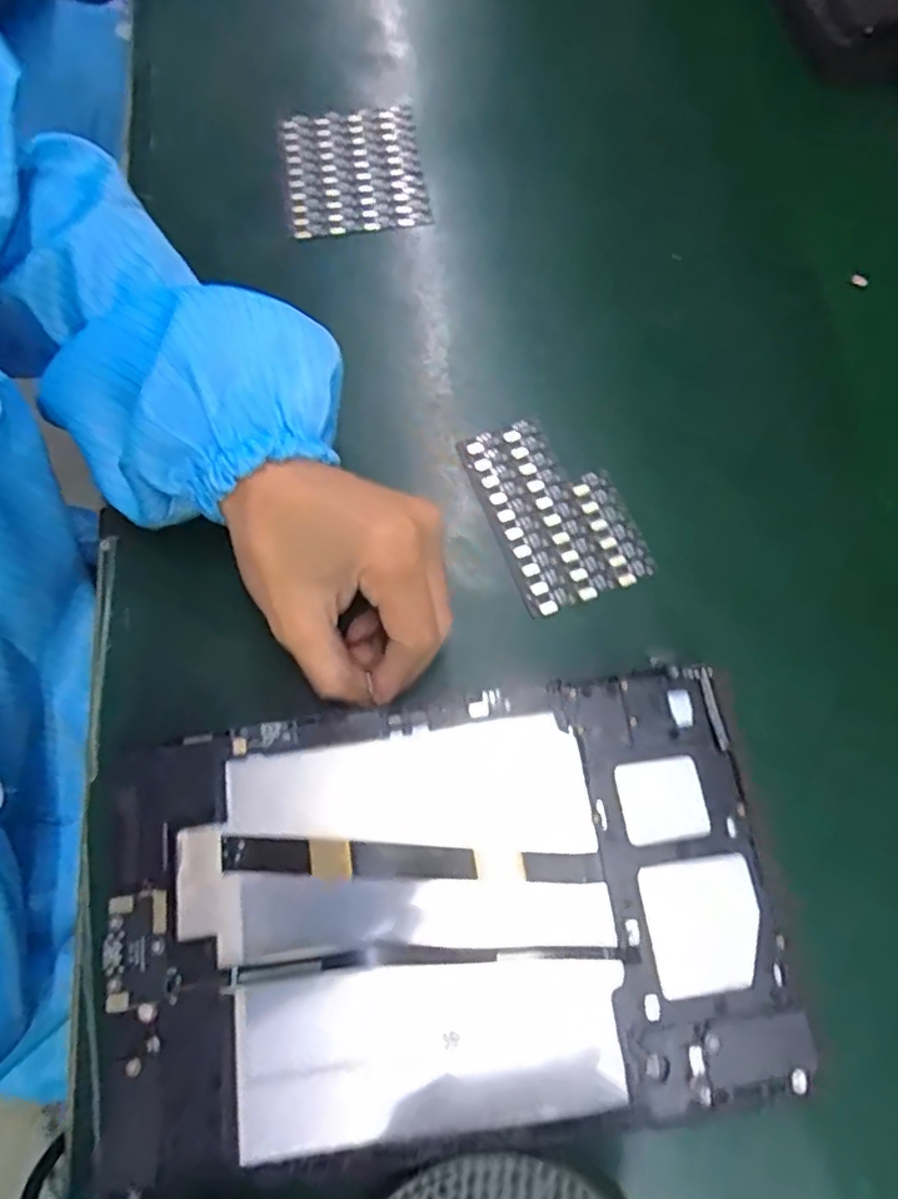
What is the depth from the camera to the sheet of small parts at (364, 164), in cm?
43.3
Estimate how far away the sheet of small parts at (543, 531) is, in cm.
34.6
